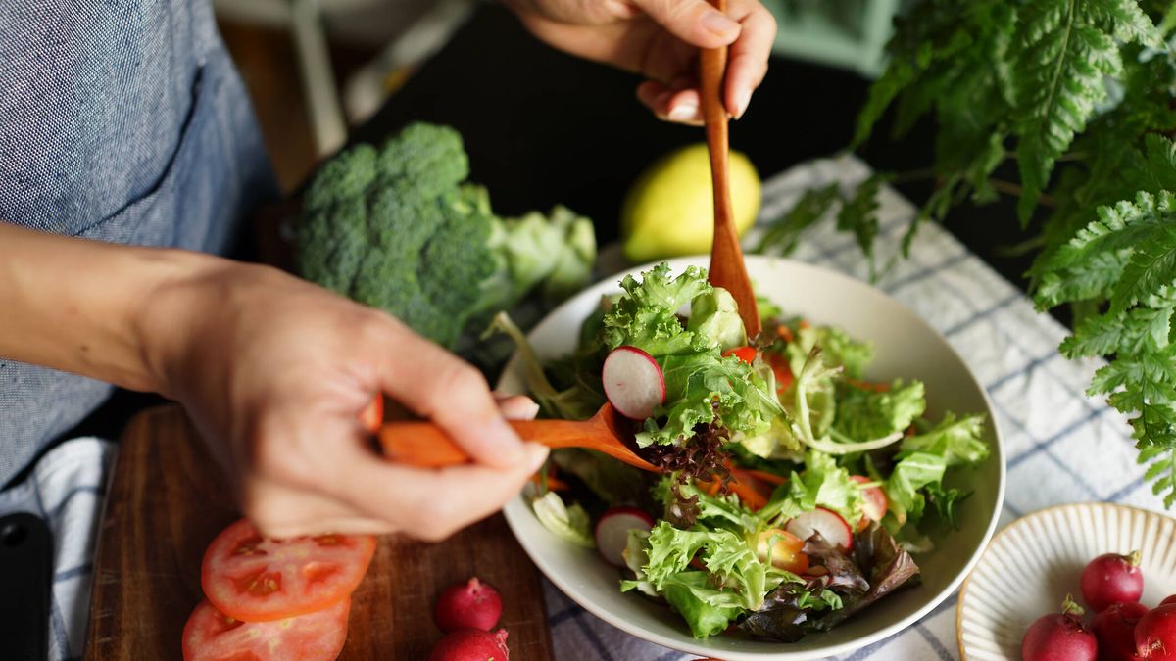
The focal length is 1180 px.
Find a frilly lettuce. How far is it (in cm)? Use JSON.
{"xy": [690, 355], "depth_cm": 58.0}
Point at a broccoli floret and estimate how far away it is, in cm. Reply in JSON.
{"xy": [429, 237], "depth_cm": 76.0}
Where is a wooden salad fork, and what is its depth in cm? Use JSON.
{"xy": [539, 432], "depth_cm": 50.8}
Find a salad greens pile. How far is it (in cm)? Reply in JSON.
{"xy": [753, 462], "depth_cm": 66.0}
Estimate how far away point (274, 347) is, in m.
0.466
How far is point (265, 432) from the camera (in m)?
0.451
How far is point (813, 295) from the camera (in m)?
0.750
